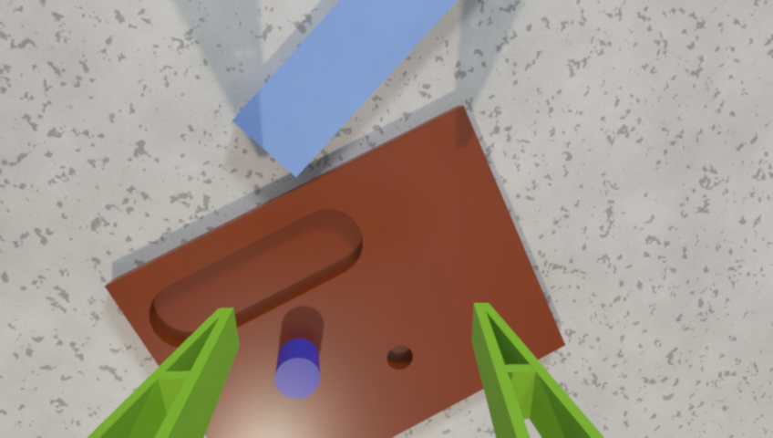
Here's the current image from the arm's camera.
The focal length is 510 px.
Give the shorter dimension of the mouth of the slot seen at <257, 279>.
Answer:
approximately 2.8cm
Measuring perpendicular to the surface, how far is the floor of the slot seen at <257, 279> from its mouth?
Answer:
approximately 0.6cm
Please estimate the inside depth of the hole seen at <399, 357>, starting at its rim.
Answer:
approximately 0.6cm
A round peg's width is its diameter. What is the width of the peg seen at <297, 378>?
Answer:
approximately 1.7cm
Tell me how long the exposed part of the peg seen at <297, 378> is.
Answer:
approximately 1.7cm
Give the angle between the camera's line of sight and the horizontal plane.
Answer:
approximately 75 degrees
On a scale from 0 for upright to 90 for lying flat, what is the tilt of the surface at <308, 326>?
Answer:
approximately 90 degrees
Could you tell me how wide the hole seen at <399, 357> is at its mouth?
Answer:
approximately 1.2cm
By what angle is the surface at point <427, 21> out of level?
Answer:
approximately 0 degrees
